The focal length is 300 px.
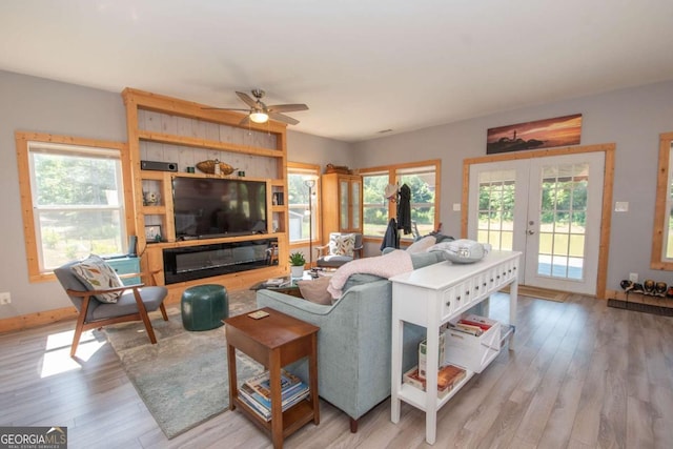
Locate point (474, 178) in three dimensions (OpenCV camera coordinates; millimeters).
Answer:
(2318, -775, 4949)

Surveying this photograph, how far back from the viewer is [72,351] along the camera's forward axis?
2545 mm

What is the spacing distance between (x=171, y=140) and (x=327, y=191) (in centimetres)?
294

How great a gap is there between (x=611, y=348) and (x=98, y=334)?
15.8ft

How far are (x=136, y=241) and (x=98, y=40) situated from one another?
2.22 m

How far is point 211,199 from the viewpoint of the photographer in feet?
14.1

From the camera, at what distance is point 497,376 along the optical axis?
7.27 feet

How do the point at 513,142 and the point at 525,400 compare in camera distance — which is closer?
the point at 525,400

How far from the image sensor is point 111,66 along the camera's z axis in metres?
2.97

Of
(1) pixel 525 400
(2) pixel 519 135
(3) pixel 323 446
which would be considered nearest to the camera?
(3) pixel 323 446

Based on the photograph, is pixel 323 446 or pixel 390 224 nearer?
pixel 323 446

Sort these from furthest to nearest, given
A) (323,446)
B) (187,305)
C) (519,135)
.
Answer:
(519,135) → (187,305) → (323,446)

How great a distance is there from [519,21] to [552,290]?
3647 mm

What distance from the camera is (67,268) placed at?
8.18 feet

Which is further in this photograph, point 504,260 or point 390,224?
point 390,224

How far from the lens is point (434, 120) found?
5.03 meters

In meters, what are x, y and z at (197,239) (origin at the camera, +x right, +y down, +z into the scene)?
(-1.96, 0.21, 4.16)

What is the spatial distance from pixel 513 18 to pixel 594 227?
3163 mm

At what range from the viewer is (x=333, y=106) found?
423 cm

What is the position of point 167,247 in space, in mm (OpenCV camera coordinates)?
(-2214, 303, 3873)

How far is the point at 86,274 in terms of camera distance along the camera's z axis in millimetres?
2590

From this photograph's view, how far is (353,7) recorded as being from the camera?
2.13 m

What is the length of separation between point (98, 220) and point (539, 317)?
541 centimetres
